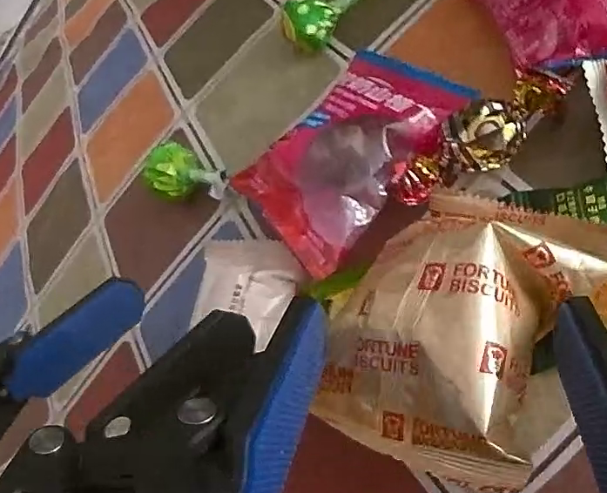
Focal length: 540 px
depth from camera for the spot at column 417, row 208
Close to 16.4 centimeters.
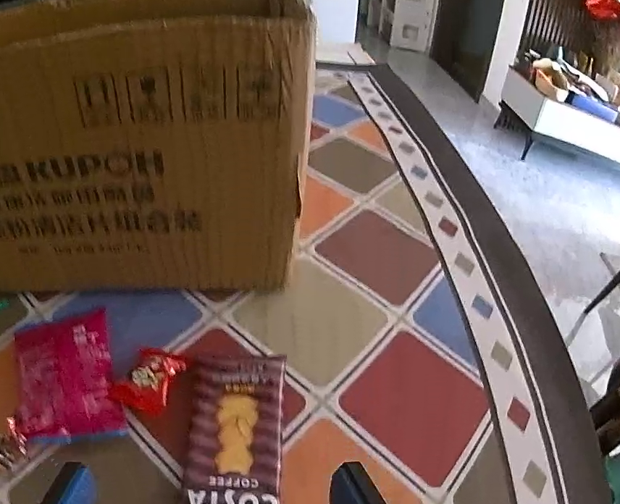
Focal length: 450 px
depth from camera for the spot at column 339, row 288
Close to 26.8 centimeters.
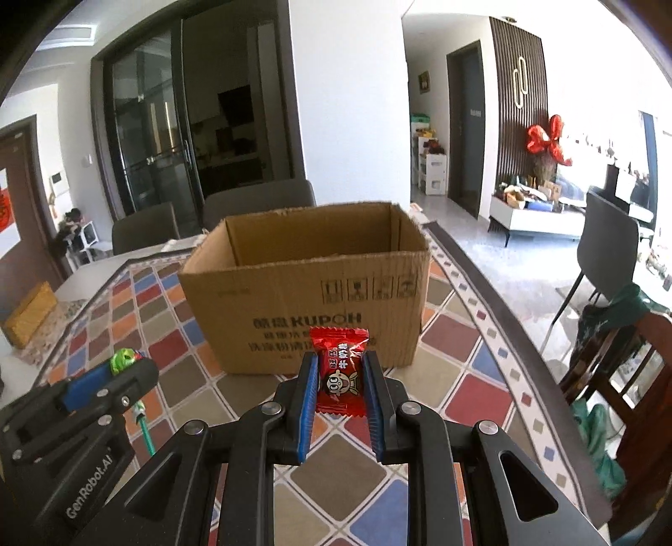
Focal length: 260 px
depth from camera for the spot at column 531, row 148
Close to 167.8 centimeters.
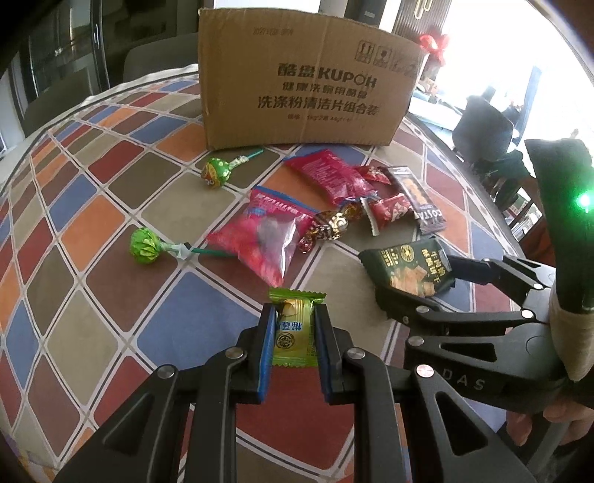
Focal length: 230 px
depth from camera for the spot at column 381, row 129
Close to 23.5 centimeters.
